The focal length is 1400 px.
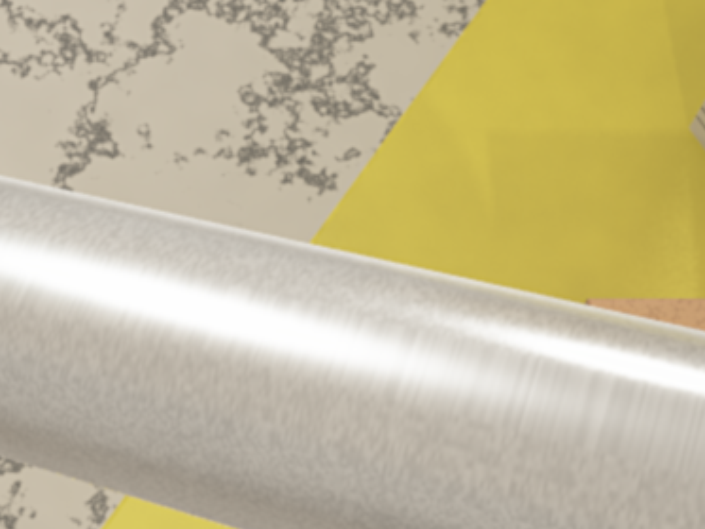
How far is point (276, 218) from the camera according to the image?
1362 millimetres

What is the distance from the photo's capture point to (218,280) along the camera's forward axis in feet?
0.817

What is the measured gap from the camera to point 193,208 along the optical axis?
1.359m

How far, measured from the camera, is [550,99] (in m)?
0.585

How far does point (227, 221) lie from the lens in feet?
4.447
